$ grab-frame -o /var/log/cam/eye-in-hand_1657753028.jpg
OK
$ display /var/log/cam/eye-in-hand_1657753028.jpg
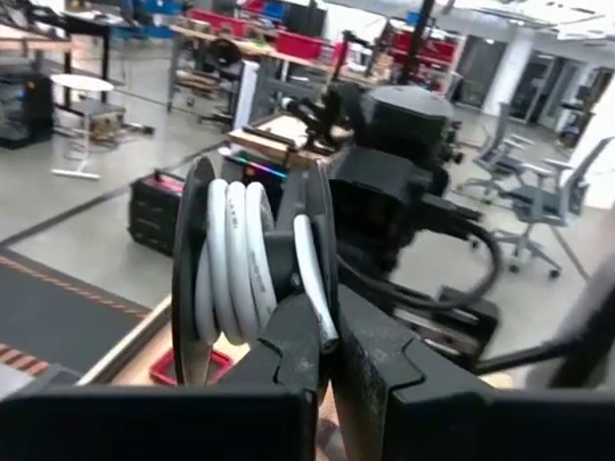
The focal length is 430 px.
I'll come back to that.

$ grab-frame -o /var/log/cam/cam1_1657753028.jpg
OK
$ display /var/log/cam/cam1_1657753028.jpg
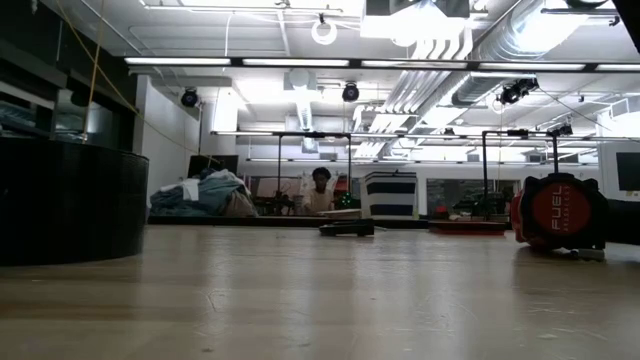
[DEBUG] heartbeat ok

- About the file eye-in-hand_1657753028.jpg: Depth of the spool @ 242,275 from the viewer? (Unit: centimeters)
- 11cm
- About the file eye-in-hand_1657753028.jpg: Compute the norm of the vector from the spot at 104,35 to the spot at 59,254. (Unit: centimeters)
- 311cm
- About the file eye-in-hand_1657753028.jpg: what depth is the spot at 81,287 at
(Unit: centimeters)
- 217cm
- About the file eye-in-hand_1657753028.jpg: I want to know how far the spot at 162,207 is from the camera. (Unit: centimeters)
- 252cm
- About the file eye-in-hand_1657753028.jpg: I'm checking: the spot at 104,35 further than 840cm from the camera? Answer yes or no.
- no
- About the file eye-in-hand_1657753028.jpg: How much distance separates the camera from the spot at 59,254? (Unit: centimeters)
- 239cm
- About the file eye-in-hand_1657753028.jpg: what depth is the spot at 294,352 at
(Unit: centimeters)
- 7cm
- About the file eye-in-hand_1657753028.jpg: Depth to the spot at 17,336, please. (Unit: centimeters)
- 178cm
